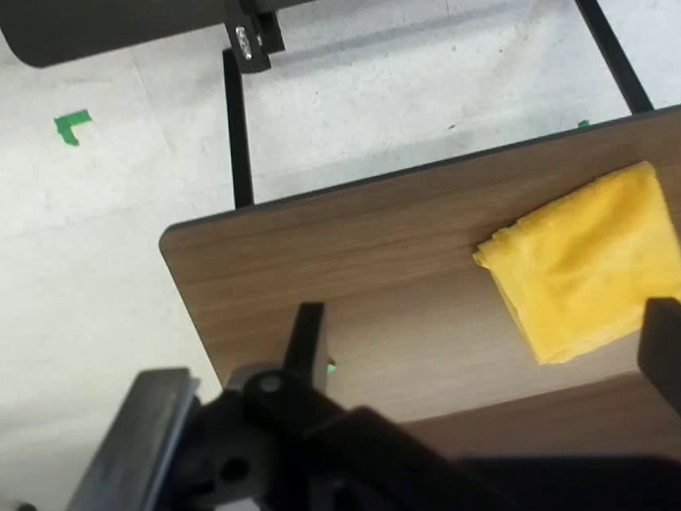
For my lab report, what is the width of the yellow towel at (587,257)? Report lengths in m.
The width of the yellow towel at (587,257) is 0.168 m.
